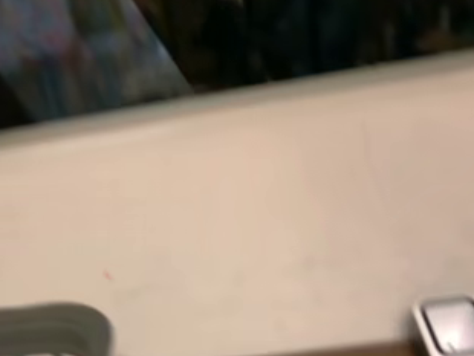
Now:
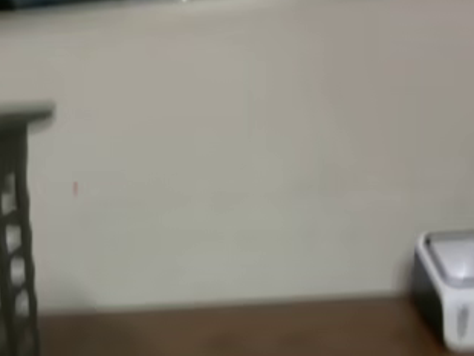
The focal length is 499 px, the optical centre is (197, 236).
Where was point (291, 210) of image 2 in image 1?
[302, 279]
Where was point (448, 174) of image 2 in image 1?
[443, 242]
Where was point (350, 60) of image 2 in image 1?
[350, 153]
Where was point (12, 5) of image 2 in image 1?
[32, 118]
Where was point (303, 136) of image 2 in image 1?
[310, 219]
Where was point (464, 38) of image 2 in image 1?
[454, 128]
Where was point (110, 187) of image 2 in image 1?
[139, 270]
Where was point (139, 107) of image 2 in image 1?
[160, 204]
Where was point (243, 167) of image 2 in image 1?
[257, 247]
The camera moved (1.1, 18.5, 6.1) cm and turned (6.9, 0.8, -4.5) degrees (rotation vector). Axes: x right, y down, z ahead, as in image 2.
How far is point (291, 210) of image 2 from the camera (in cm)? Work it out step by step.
Match in image 1: (302, 279)
Lens distortion: small
With the camera's turn undone = (302, 279) rotated by (-6.9, -0.8, 4.5) degrees = (291, 348)
Shift in y = 348 − 210 = 138 px
Pixels from centre = 348 − 236 = 112 px
Depth = (focal length × move down − pixels from centre × move ahead) ÷ shift = (499 × 18.5 − 112 × 6.1) ÷ 138 = (9231.5 − 683.2) ÷ 138 = 8548.3 ÷ 138 = 61.9 cm
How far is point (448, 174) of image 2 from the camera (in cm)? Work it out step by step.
Match in image 1: (443, 242)
Lens distortion: small
With the camera's turn undone = (443, 242) rotated by (-6.9, -0.8, 4.5) degrees = (433, 321)
Shift in y = 321 − 174 = 147 px
Pixels from centre = 321 − 236 = 85 px
Depth = (focal length × move down − pixels from centre × move ahead) ÷ shift = (499 × 18.5 − 85 × 6.1) ÷ 147 = (9231.5 − 518.5) ÷ 147 = 8713 ÷ 147 = 59.3 cm
